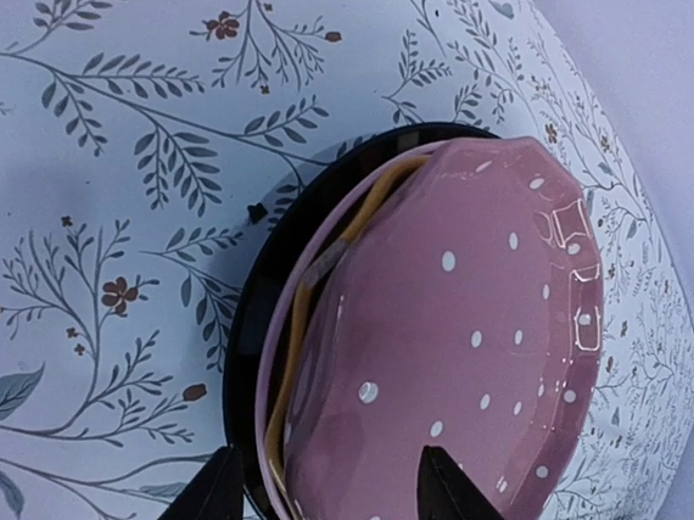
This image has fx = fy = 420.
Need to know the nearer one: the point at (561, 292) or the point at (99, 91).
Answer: point at (99, 91)
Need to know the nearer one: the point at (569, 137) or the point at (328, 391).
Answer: point at (328, 391)
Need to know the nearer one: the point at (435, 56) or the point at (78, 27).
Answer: point at (78, 27)
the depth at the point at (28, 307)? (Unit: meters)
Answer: 0.116
